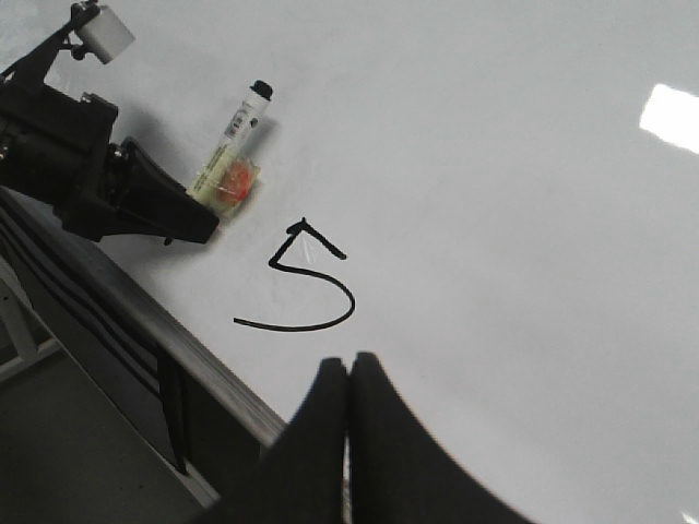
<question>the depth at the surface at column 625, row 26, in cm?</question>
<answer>29.3</answer>
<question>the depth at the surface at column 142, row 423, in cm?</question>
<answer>68.9</answer>
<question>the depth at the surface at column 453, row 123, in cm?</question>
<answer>32.5</answer>
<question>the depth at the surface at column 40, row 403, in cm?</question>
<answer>128.2</answer>
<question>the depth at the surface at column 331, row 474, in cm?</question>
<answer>7.1</answer>
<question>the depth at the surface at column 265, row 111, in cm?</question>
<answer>38.3</answer>
